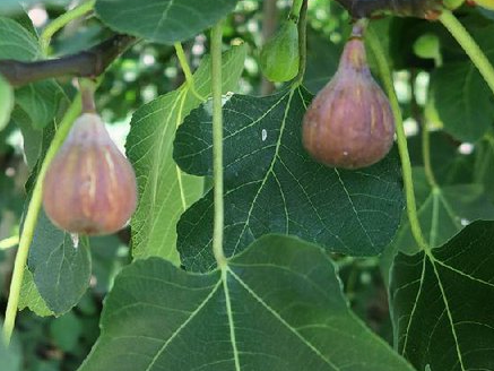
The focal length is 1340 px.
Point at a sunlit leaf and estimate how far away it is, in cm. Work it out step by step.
Pixel: (161, 160)
Endpoints: (138, 257), (204, 58)
Size in the image = sqrt((204 - 138)^2 + (257 - 58)^2) = 210 px
Physical size ≈ 10.6 cm
Distance from the camera = focal length * physical size / size in the image = 1340 * 10.6 / 210 = 67.6 cm
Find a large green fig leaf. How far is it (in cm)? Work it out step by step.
Pixel: (280, 183)
Endpoints: (174, 154), (398, 215)
Size in the image = sqrt((398 - 174)^2 + (215 - 154)^2) = 232 px
Physical size ≈ 10.4 cm
Distance from the camera = focal length * physical size / size in the image = 1340 * 10.4 / 232 = 60.1 cm
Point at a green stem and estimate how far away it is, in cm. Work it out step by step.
Pixel: (34, 218)
Endpoints: (5, 343), (77, 94)
Size in the image = sqrt((77 - 5)^2 + (343 - 94)^2) = 259 px
Physical size ≈ 10.5 cm
Distance from the camera = focal length * physical size / size in the image = 1340 * 10.5 / 259 = 54.3 cm
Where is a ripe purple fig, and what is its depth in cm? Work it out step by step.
Pixel: (349, 115)
Endpoints: (343, 167), (355, 32)
Size in the image = sqrt((355 - 343)^2 + (167 - 32)^2) = 136 px
Physical size ≈ 5.7 cm
Distance from the camera = focal length * physical size / size in the image = 1340 * 5.7 / 136 = 56.2 cm
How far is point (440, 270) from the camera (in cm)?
60.2
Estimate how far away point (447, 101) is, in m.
0.88
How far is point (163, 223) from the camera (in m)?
0.69
